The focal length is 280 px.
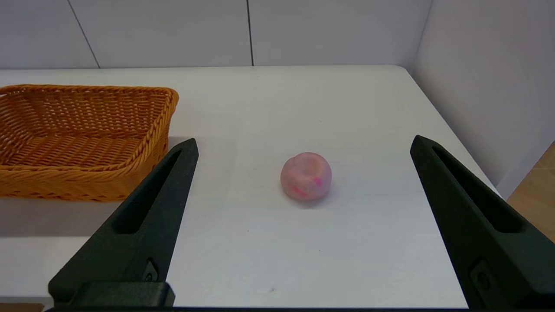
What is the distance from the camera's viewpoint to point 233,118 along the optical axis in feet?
1.750

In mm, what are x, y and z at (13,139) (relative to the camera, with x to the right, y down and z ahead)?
(-430, -27, 452)

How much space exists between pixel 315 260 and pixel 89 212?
300 mm

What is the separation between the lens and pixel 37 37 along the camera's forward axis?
69.8 cm

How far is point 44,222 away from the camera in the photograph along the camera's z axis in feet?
1.180

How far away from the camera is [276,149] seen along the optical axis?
1.488 ft

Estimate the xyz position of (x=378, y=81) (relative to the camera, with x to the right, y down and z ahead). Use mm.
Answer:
(223, -166, 621)

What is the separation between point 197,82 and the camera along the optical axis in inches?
26.01

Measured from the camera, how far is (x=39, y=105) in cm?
46.2

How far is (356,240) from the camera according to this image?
12.62 inches

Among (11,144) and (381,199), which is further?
(11,144)

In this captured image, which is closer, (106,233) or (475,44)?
(106,233)

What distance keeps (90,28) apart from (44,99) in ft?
1.037

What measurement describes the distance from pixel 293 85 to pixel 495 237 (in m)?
0.584

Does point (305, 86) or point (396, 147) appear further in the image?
point (305, 86)

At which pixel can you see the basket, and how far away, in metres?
(83,138), 0.482 metres

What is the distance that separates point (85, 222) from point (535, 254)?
42.9 cm

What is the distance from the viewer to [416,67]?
684 mm
